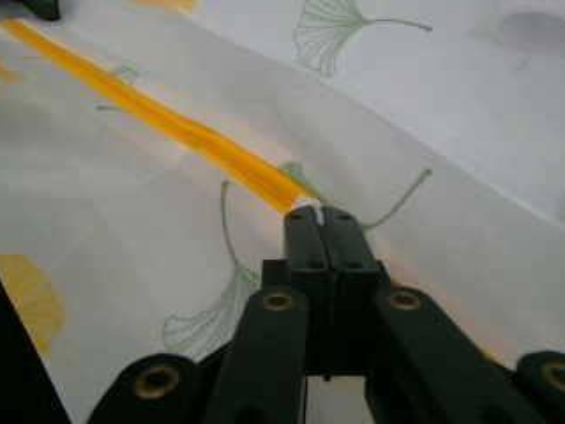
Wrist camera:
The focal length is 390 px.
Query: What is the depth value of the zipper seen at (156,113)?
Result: Depth: 195 mm.
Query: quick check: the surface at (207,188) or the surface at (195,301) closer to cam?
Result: The surface at (195,301), by the look of it.
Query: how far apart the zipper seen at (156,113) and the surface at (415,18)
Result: Around 133 mm, point to point.
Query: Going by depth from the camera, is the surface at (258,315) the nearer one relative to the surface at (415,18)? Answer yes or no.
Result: yes
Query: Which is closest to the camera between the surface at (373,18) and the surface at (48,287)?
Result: The surface at (48,287), I think.
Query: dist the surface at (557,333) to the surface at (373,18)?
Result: About 150 mm apart.
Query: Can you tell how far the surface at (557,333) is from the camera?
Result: I'd estimate 95 mm.
